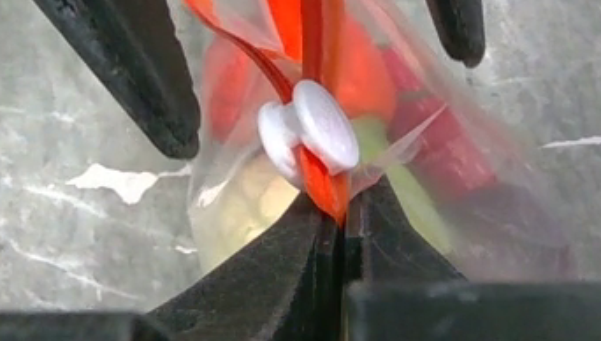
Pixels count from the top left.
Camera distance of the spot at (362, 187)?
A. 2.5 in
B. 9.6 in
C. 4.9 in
C. 4.9 in
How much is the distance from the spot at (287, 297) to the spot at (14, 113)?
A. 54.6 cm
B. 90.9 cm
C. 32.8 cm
C. 32.8 cm
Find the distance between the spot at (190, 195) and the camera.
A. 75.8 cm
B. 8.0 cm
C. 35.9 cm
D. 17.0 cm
C. 35.9 cm
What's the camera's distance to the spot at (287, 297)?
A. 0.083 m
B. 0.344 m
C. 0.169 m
A. 0.083 m
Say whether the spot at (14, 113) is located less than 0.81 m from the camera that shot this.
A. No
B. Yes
B. Yes
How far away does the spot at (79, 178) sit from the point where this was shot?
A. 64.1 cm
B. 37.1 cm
B. 37.1 cm
